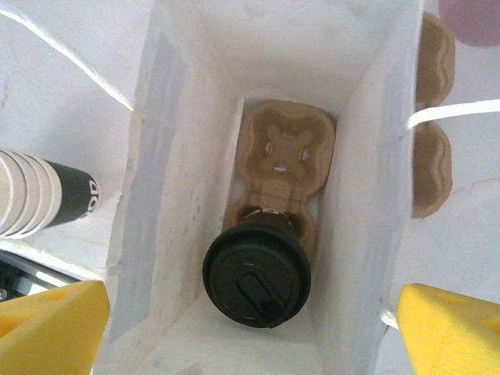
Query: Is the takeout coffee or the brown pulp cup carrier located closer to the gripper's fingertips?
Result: the takeout coffee
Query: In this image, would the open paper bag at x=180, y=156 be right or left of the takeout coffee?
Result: left
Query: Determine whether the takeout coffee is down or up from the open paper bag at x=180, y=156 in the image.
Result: down
